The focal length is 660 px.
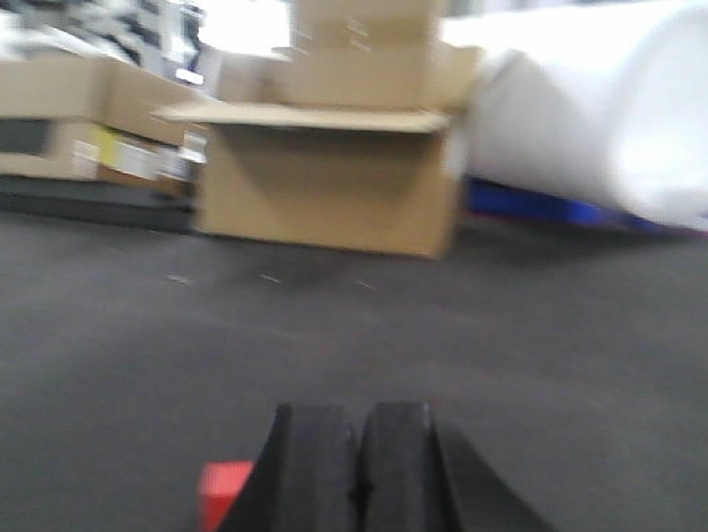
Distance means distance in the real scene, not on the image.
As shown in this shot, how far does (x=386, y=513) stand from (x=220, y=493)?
1.233 feet

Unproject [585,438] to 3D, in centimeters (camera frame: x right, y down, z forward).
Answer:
(19.3, 14.5, 56.0)

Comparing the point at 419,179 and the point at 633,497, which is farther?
the point at 419,179

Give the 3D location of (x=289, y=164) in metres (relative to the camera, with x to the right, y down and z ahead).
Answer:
(-0.108, -0.171, 1.115)

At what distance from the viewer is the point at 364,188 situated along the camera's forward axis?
1.08 m

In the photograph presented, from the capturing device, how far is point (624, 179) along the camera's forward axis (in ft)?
3.37

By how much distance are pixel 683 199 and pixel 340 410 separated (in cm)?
112.5

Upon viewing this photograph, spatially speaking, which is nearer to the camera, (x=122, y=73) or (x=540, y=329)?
(x=540, y=329)

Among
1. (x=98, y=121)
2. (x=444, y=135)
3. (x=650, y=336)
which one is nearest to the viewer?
(x=650, y=336)

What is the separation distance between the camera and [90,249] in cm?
113.7

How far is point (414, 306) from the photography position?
2.821 feet

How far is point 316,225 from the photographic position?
1.13 meters

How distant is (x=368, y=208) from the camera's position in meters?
1.09

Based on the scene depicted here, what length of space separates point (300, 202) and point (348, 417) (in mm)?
608

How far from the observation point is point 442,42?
3.395 feet

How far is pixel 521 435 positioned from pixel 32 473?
393mm

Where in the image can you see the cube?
(225,495)

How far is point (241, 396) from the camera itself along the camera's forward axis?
63.3 centimetres
